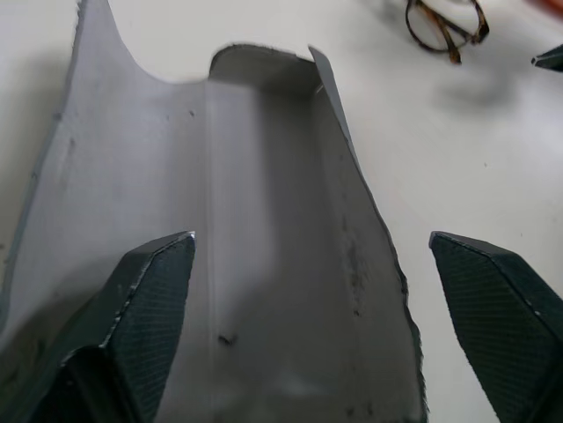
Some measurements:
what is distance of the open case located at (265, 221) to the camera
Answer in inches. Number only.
5.6
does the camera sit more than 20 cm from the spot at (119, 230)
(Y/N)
N
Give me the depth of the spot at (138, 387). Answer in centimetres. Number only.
6.5
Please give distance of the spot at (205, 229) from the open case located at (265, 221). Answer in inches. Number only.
1.0
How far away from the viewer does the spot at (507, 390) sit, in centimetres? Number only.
6.9
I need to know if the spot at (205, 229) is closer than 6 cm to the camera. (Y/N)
N
